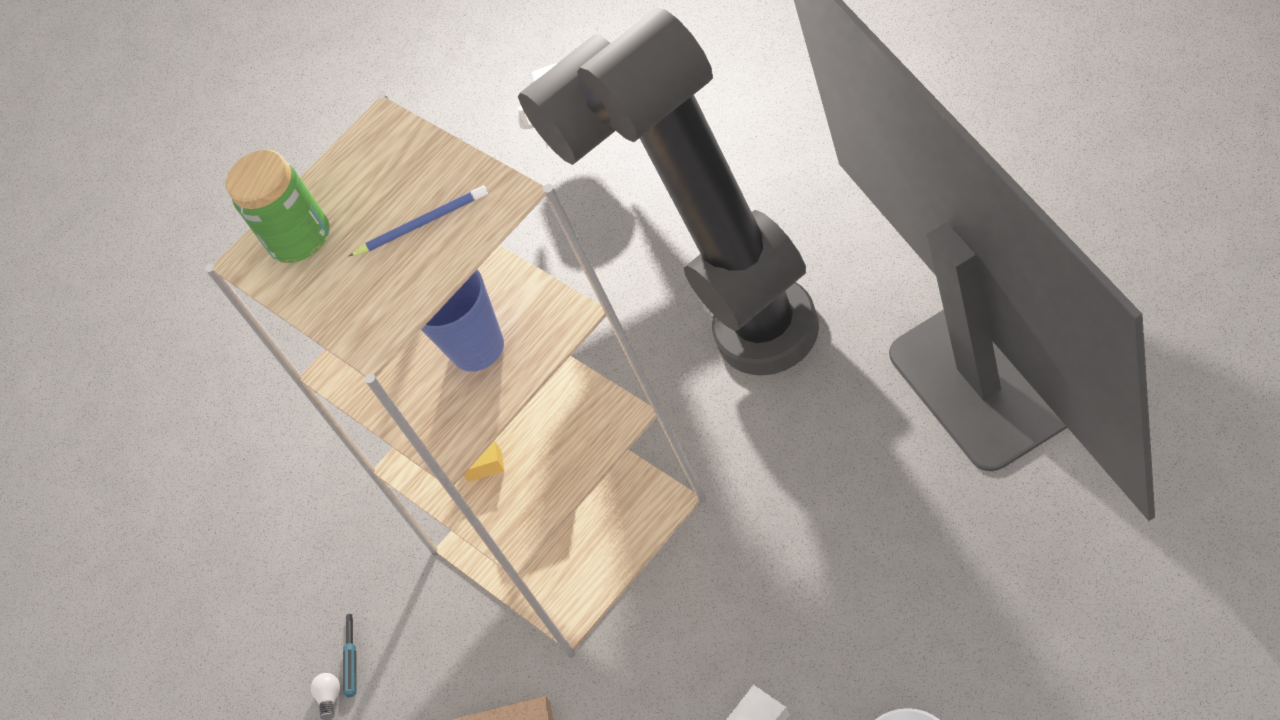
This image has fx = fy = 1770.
depth of the monitor at 984,273 (feet) = 6
depth of the pen at 422,220 (feet) = 5
depth of point 1004,361 (feet) = 7
depth of point 943,75 (feet) = 8
depth of the screwdriver at 349,661 (feet) = 7
